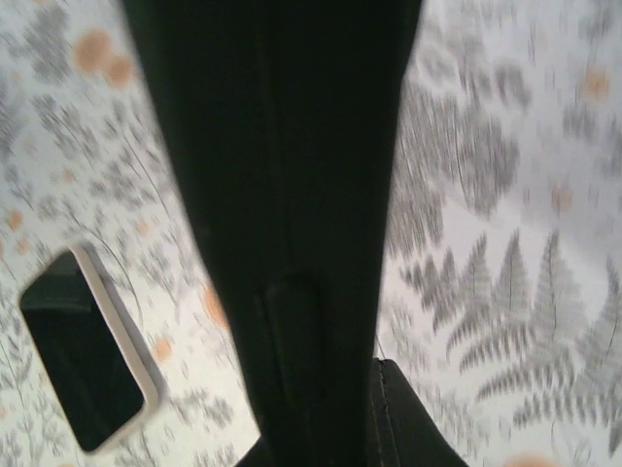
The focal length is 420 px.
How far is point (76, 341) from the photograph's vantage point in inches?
12.85

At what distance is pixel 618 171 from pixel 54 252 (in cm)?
41.2

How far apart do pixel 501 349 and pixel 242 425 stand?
172mm

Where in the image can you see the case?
(288,146)

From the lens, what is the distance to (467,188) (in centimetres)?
24.0

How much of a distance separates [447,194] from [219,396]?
201 millimetres

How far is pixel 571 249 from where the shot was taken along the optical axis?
214 millimetres

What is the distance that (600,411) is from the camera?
200mm

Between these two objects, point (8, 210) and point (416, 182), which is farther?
point (8, 210)

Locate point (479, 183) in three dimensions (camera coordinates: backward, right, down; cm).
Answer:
(-23.8, 9.9, -2.9)

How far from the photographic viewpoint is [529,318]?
21.8 cm

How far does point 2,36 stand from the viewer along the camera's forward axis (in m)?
0.43

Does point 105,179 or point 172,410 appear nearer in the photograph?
point 172,410

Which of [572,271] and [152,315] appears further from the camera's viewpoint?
[152,315]

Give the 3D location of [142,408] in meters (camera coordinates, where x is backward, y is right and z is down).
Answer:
(-0.297, -0.117, 0.121)

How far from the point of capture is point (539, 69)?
0.762ft

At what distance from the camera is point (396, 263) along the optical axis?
0.25 m

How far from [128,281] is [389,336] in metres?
0.20
